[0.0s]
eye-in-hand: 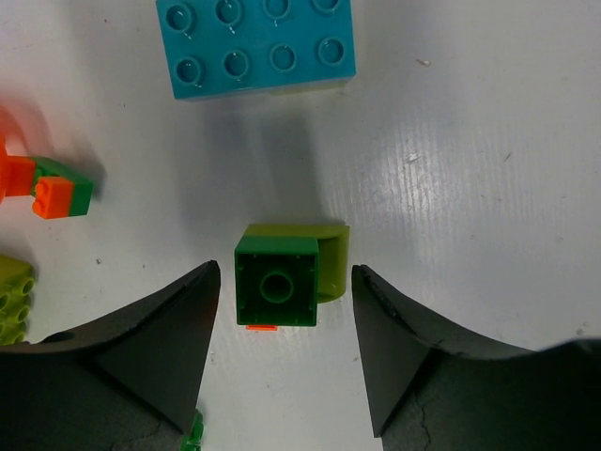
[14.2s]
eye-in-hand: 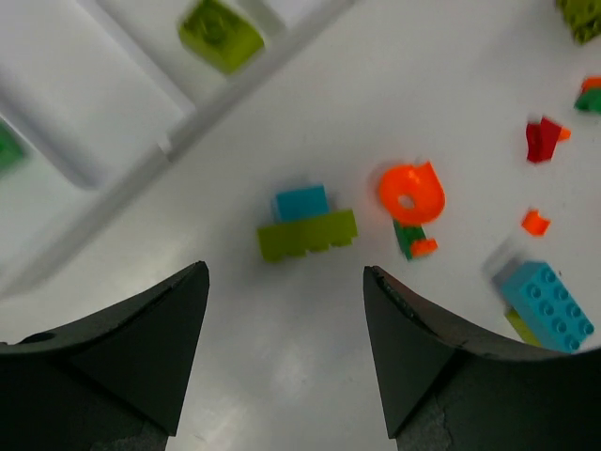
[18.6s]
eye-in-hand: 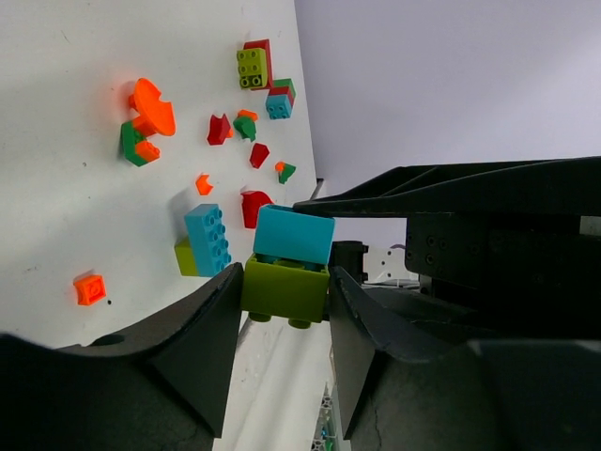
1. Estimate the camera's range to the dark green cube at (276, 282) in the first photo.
14.2 cm.
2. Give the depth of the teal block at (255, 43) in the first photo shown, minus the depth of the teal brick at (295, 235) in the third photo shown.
-2.8 cm.
